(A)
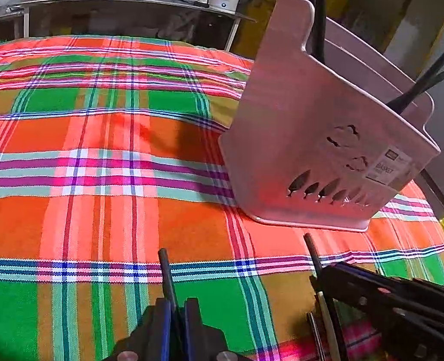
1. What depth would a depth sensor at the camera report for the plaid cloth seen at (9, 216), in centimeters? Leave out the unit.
10.9
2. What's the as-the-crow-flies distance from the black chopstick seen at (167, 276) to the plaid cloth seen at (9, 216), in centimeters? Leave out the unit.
9.5
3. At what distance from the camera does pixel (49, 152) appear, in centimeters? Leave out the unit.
15.0
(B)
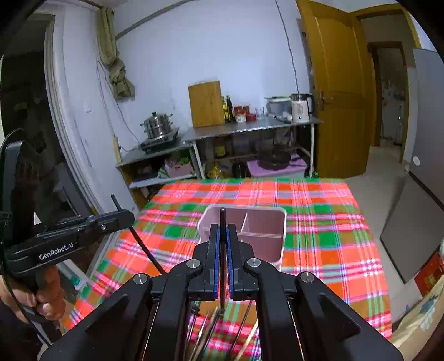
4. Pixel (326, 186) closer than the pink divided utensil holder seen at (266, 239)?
no
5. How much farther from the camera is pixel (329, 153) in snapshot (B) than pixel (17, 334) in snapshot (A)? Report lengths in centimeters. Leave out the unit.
136.7
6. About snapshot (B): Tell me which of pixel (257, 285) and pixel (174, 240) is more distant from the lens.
pixel (174, 240)
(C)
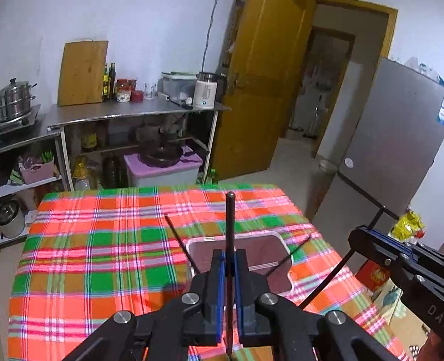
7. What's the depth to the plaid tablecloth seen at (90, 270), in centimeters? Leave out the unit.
33.8
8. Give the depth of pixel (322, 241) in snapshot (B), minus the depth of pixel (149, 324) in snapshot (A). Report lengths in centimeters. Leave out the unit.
25.4
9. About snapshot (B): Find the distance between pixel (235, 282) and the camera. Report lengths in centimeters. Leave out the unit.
6.8
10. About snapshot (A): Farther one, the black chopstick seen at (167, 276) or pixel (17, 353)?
black chopstick seen at (167, 276)
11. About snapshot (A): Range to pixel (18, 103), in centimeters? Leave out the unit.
17.6
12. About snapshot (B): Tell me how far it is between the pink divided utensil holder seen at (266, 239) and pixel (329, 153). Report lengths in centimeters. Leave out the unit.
160.9
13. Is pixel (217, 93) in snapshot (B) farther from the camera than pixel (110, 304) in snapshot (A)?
yes
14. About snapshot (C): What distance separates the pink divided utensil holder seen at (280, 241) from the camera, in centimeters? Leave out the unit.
32.7
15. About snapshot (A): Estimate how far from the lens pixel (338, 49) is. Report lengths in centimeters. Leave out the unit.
14.6
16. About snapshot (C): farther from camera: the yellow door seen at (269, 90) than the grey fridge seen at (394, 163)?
yes
